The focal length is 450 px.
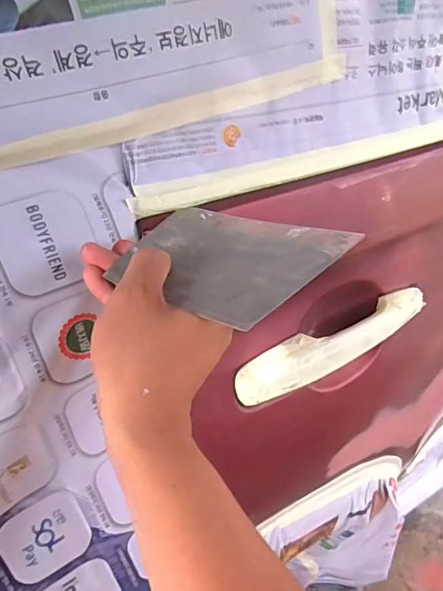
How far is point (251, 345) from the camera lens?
425 millimetres

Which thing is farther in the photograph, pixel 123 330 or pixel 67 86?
pixel 67 86

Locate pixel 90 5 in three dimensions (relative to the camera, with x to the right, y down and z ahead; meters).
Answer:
(-0.080, -0.177, 0.276)

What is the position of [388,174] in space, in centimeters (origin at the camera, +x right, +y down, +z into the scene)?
(16.3, -11.8, 44.0)

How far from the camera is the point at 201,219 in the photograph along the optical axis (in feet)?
1.07

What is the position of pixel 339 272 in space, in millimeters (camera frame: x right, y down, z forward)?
(116, -22, 445)

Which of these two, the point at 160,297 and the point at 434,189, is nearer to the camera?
the point at 160,297

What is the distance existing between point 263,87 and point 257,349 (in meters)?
0.23

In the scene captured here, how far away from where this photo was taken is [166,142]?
332 mm

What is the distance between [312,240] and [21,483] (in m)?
0.27

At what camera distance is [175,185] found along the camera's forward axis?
0.34m

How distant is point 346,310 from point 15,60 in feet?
1.21

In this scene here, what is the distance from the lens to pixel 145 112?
314 millimetres

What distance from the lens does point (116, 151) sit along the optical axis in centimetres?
31.9

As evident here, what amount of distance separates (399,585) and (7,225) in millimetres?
1520

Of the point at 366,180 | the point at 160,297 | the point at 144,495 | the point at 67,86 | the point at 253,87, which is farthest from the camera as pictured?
the point at 366,180

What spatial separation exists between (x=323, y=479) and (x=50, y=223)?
0.41 m

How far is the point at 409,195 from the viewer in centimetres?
46.0

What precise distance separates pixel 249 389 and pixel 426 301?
266 millimetres

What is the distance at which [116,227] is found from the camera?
32.2 centimetres

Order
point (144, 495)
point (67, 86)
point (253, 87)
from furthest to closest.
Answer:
1. point (253, 87)
2. point (67, 86)
3. point (144, 495)

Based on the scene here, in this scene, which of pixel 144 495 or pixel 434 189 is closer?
pixel 144 495

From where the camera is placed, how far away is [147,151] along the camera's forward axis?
327 millimetres
